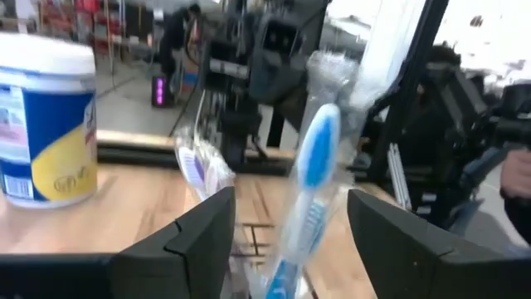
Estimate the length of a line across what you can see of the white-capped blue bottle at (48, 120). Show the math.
Actual size ≈ 21.7 cm
Edges: (48, 38), (48, 208)
Size in pixels = 208 − 38 = 170 px
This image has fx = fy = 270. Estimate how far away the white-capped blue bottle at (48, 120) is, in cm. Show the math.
Depth = focal length × actual size / size in pixels = 270 × 21.7 / 170 = 34.5 cm
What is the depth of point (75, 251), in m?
0.305
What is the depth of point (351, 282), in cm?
34.4
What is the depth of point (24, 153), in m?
0.322
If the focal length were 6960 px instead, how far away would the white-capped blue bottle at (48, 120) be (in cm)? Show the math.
Depth = focal length × actual size / size in pixels = 6960 × 21.7 / 170 = 888.4 cm
